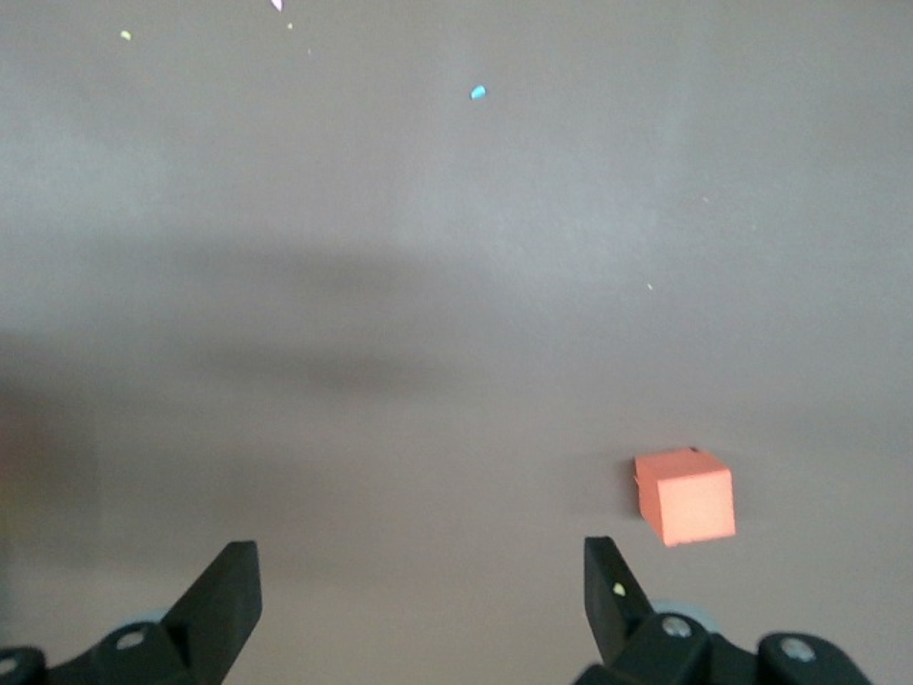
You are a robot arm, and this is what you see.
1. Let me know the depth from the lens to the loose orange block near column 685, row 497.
About 45.8 centimetres.
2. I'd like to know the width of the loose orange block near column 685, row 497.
About 8.3 centimetres.
